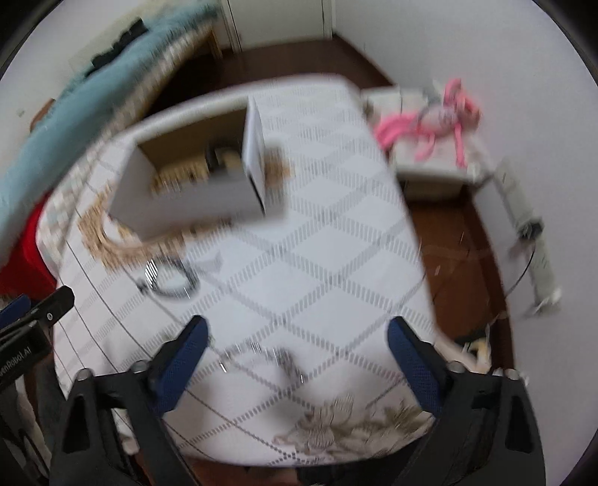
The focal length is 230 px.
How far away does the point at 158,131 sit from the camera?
0.739ft

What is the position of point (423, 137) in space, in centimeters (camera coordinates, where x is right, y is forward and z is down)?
(40.8, 59.8, -38.0)

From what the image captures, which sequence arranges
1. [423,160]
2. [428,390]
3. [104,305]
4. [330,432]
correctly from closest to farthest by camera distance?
[428,390]
[330,432]
[104,305]
[423,160]

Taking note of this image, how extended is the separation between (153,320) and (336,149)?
300mm

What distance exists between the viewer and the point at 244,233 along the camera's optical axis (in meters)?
0.24

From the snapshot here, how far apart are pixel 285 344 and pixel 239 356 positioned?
0.05m

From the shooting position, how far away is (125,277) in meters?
0.24

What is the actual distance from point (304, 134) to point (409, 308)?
0.828 ft

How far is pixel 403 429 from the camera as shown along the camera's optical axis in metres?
0.15

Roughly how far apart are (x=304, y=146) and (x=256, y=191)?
0.12m

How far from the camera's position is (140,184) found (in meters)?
0.25

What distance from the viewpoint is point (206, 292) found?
220 millimetres

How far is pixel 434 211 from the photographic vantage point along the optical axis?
2.267ft

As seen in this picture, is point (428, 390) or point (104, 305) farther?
point (104, 305)

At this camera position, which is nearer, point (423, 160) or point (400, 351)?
point (400, 351)

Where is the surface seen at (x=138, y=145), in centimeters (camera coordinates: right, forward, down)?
(-21.6, 23.2, -14.7)

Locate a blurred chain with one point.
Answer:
[277, 357]

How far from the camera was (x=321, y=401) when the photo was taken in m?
0.17
